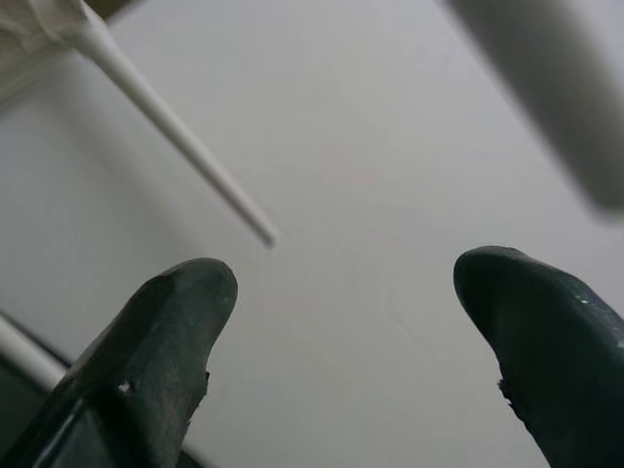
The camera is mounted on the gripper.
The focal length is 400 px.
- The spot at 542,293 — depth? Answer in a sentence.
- The spot at 542,293 sits 7.2 centimetres from the camera.
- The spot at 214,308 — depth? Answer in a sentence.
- The spot at 214,308 sits 8.8 centimetres from the camera.
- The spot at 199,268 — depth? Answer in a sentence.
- The spot at 199,268 sits 8.6 centimetres from the camera.
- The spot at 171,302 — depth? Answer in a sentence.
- The spot at 171,302 sits 7.1 centimetres from the camera.
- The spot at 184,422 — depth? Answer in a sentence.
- The spot at 184,422 sits 7.5 centimetres from the camera.
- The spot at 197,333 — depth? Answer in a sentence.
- The spot at 197,333 sits 7.9 centimetres from the camera.
